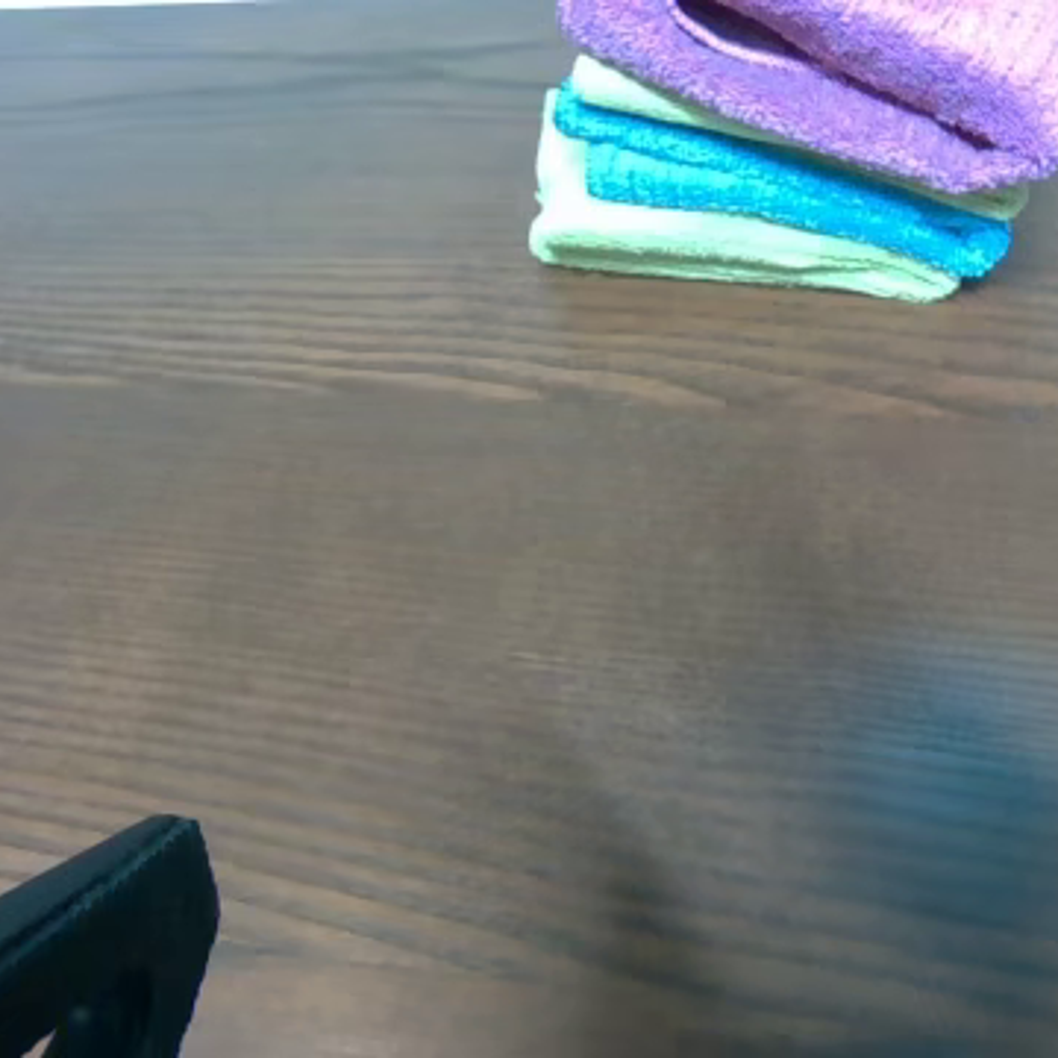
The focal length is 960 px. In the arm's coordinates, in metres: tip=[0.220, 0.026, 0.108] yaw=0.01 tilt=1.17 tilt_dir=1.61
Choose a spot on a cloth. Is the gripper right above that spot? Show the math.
Cloth: pixel (668, 166)
Where the gripper would land: below the picture
Offset right in the picture ≈ 0.006 m
Offset up in the picture ≈ 0.264 m
Picture right, in the arm's axes = (cos(yaw), sin(yaw)) = (cos(0.01), sin(0.01)) = (1.000, 0.010)
Picture up, in the arm's axes = (-sin(yaw), cos(yaw)) = (-0.010, 1.000)
Move = offset right × picture right + offset up × picture up = 0.006 × (1.000, 0.010) + 0.264 × (-0.010, 1.000) = (0.003, 0.264) m
Goal = tip + move = (0.220, 0.026) + (0.003, 0.264) = (0.223, 0.290) m
Length of the move = √(0.003² + 0.264²) = 0.264 m
Lined up (within 0.02 m)? 0.264 ≥ 0.02, so no
